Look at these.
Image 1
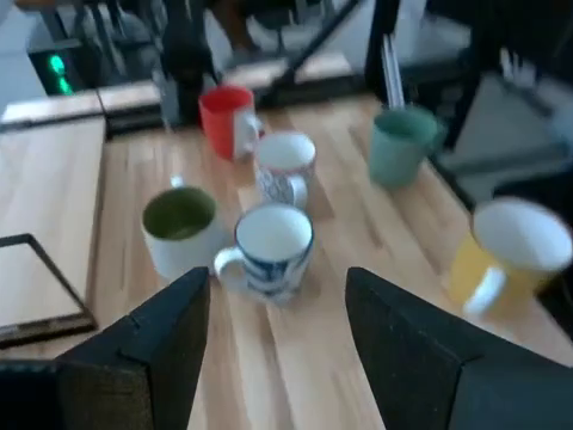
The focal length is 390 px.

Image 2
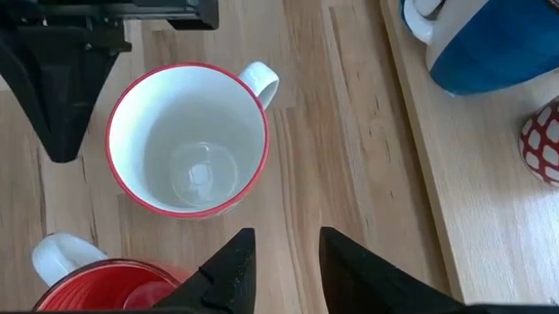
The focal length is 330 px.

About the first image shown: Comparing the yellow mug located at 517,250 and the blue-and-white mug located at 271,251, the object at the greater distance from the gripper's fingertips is the yellow mug.
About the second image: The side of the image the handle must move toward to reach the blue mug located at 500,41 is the right.
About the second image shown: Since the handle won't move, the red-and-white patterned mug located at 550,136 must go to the left in the image to meet it.
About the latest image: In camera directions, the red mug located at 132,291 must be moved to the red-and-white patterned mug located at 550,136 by 29.0 centimetres to the right, 11.2 centimetres up and 2.3 centimetres back.
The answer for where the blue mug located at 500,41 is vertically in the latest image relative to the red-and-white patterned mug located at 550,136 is up.
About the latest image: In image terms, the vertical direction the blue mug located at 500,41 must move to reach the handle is down.
